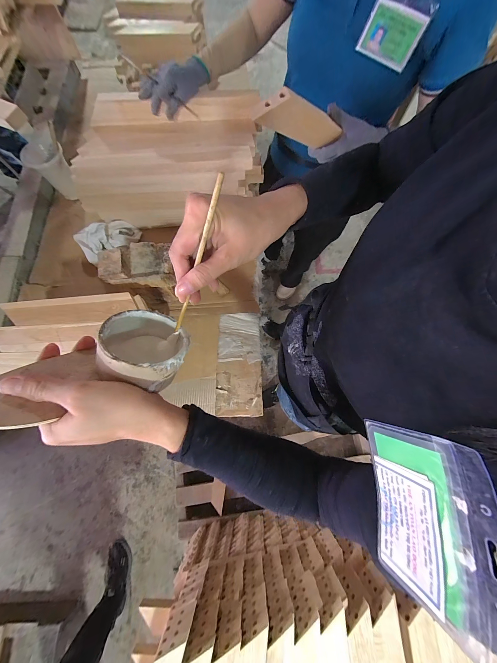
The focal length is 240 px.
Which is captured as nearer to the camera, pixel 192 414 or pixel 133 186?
pixel 192 414

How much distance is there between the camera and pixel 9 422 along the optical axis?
0.185 m

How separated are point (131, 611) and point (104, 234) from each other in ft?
4.895

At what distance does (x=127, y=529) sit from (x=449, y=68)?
1.839 m

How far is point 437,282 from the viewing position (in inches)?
7.10

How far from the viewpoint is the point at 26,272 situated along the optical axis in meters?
0.709

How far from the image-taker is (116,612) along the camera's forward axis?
0.954 m

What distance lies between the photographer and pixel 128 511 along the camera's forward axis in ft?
3.706

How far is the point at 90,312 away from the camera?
0.502 m

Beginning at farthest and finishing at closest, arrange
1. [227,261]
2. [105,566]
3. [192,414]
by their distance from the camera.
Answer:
[105,566] > [192,414] > [227,261]

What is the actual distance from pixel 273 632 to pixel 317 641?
0.089 m

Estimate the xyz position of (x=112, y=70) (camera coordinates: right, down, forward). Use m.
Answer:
(-0.550, -1.051, 0.944)

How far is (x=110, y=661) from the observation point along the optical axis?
953 mm

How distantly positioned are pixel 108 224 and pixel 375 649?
119.0 centimetres

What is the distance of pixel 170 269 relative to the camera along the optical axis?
22.90 inches

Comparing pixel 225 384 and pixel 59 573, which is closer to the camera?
pixel 225 384

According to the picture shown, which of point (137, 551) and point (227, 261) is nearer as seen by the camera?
point (227, 261)

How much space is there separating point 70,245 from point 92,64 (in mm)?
817

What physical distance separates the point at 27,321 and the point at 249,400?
1.718 ft

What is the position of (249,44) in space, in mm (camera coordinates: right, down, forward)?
(3, -719, 585)

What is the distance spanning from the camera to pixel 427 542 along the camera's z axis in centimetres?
14.3

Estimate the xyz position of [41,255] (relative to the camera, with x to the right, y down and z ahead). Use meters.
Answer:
(-0.643, -0.236, 0.737)

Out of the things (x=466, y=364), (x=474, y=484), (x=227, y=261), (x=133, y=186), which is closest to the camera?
(x=474, y=484)
